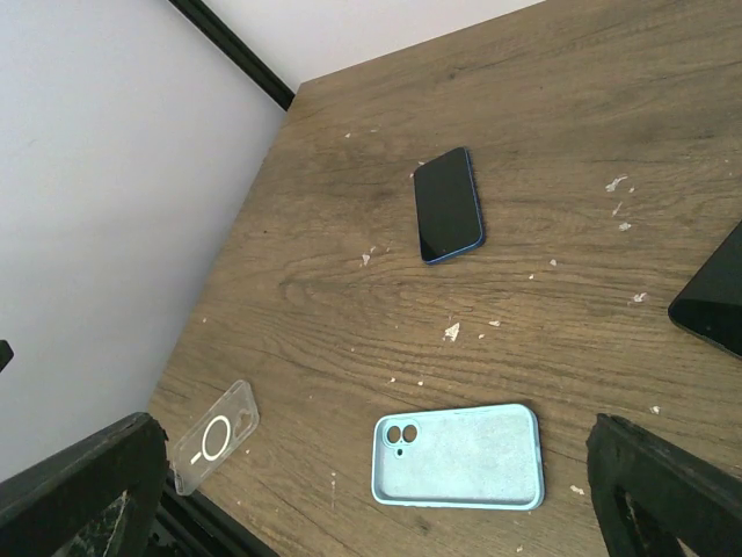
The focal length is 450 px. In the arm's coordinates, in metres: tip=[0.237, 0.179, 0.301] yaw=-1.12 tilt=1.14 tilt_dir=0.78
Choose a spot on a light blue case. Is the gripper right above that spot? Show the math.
Light blue case: at (472, 457)
Going straight down, the gripper lands at: (637, 536)
Gap right in the image ~ -0.105 m
Gap up in the image ~ 0.061 m
Image right, in the arm's axes = (cos(yaw), sin(yaw)) = (cos(-1.12), sin(-1.12)) = (0.436, -0.900)
Image up, in the arm's axes = (-sin(yaw), cos(yaw)) = (0.900, 0.436)
Move = gap right * image right + gap up * image up = -0.105 * (0.436, -0.900) + 0.061 * (0.900, 0.436) = (0.009, 0.121) m
Goal = tip + move = (0.237, 0.179) + (0.009, 0.121) = (0.246, 0.300) m
Distance to move = sqrt(0.009**2 + 0.121**2) = 0.121 m
Lined up (within 0.02 m)? 0.121 >= 0.02, so no
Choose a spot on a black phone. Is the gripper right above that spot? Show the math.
Black phone: at (707, 310)
Going straight down, the gripper lands at: (637, 536)
Gap right in the image ~ 0.086 m
Gap up in the image ~ 0.131 m
Image right, in the arm's axes = (cos(yaw), sin(yaw)) = (cos(-1.12), sin(-1.12)) = (0.436, -0.900)
Image up, in the arm's axes = (-sin(yaw), cos(yaw)) = (0.900, 0.436)
Move = gap right * image right + gap up * image up = 0.086 * (0.436, -0.900) + 0.131 * (0.900, 0.436) = (0.155, -0.020) m
Goal = tip + move = (0.237, 0.179) + (0.155, -0.020) = (0.392, 0.159) m
Distance to move = sqrt(0.155**2 + (-0.020)**2) = 0.156 m
Lined up (within 0.02 m)? 0.156 >= 0.02, so no
